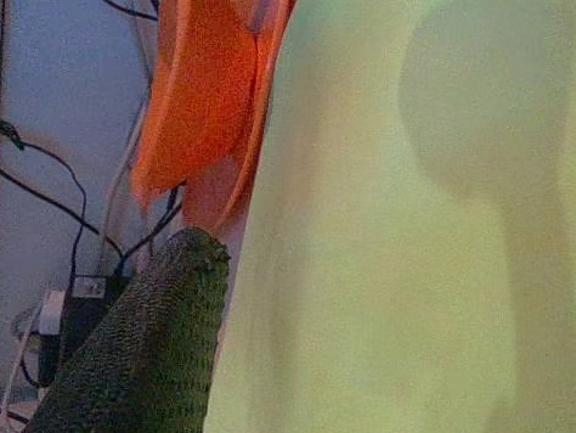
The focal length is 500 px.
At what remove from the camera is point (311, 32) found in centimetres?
20.0

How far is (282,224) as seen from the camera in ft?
0.778

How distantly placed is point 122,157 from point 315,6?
41.7 cm

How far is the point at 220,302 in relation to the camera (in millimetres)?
97

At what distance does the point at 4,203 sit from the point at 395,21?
53.9 cm

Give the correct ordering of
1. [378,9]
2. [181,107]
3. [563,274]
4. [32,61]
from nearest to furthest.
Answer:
[563,274]
[378,9]
[181,107]
[32,61]

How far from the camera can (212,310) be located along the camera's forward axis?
0.301 ft

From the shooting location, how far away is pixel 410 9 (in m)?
0.144

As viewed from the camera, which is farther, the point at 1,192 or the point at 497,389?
the point at 1,192

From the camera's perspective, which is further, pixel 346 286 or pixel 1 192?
pixel 1 192

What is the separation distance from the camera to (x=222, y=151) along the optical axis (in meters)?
0.321

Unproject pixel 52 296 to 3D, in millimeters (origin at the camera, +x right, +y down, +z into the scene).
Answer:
(-263, 90, 564)

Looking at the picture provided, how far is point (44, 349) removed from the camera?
553 millimetres

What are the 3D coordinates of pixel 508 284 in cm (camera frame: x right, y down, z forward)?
(4.8, 1.5, 10.4)

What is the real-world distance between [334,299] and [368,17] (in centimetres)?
10.2

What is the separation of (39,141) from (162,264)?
1.716 feet

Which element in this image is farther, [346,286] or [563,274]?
[346,286]

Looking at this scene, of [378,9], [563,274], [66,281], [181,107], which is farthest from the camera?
[66,281]

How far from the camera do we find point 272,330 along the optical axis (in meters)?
0.234

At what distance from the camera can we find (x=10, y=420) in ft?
2.078

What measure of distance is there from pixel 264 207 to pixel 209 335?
160 millimetres

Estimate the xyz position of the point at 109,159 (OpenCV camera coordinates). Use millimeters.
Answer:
(-199, -63, 561)

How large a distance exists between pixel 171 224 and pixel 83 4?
23.8 centimetres
